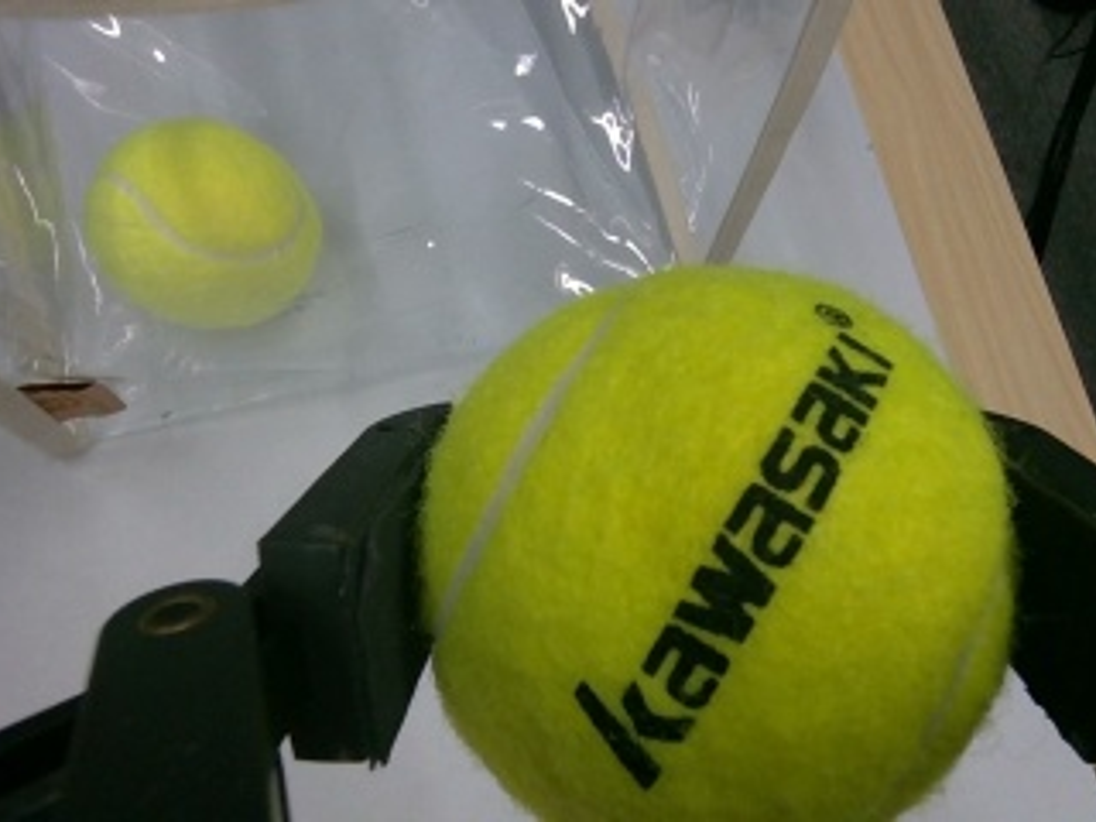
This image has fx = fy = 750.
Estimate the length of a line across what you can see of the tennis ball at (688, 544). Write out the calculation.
True size: about 5.8 cm
Edge pixels: (422, 544), (1012, 544)
Size in pixels = 1012 - 422 = 590 px
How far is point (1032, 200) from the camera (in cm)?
124.9
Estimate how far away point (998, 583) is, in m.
0.07
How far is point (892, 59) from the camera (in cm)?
40.9
